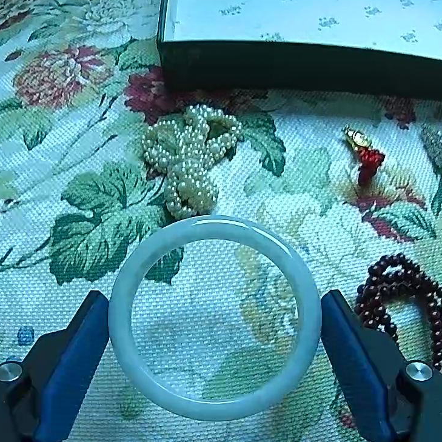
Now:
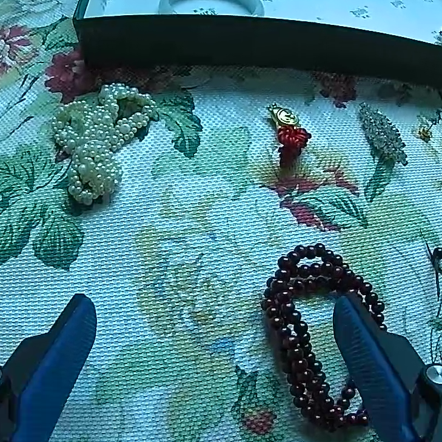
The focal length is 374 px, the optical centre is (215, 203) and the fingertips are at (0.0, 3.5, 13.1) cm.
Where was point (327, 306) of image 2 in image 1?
[408, 309]
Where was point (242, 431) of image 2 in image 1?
[339, 427]
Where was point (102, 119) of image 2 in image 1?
[196, 139]
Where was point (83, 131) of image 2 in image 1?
[178, 150]
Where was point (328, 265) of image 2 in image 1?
[409, 273]
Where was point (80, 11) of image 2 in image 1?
[161, 34]
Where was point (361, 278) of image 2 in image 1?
[436, 284]
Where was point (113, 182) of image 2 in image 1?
[211, 199]
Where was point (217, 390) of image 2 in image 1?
[316, 390]
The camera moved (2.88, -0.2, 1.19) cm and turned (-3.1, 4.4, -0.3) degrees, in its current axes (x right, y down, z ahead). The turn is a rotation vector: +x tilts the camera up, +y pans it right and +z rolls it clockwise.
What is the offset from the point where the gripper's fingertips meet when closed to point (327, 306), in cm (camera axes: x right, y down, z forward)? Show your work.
Same point in image 1: (408, 309)
Lens distortion: too large to triangulate
Estimated depth ≈ 14.4 cm
Right of the camera ≈ 4.6 cm
Down from the camera ≈ 4.2 cm
From the fingertips = (right, down, depth) − fingertips = (4.6, 4.2, 14.4) − (0.0, 3.5, 13.1) = (4.6, 0.7, 1.3) cm
If I closed now, would that point be between the fingertips? maybe
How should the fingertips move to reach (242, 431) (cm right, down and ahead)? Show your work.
Same point in image 1: (339, 427)
Lens distortion: too large to triangulate
Estimated depth ≈ 11.8 cm
Right of the camera ≈ 1.0 cm
Down from the camera ≈ 8.4 cm
From the fingertips = (right, down, depth) − fingertips = (1.0, 8.4, 11.8) − (0.0, 3.5, 13.1) = (1.0, 4.9, -1.3) cm
If I closed now, would that point be between the fingertips? no
